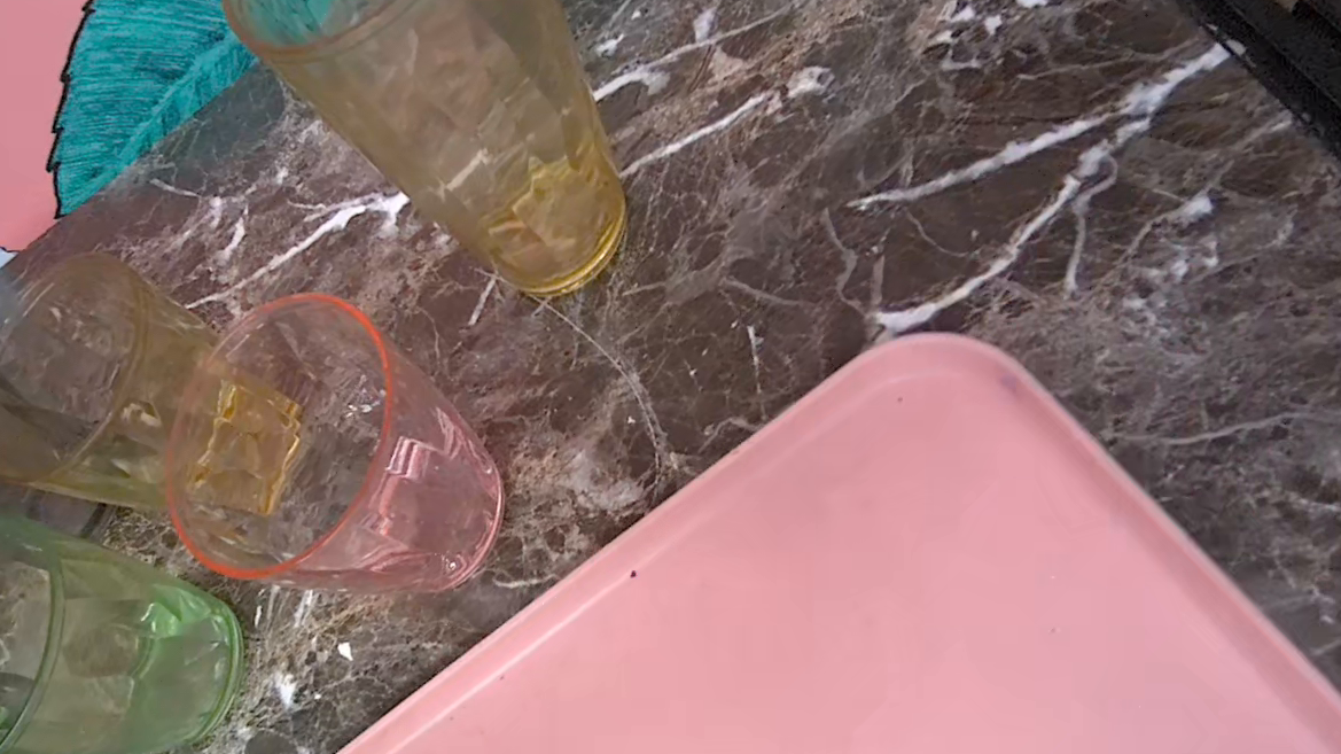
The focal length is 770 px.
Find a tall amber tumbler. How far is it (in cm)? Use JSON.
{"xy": [491, 113], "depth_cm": 22.7}
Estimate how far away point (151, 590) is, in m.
0.288
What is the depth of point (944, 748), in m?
0.222
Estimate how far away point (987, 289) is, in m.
0.253
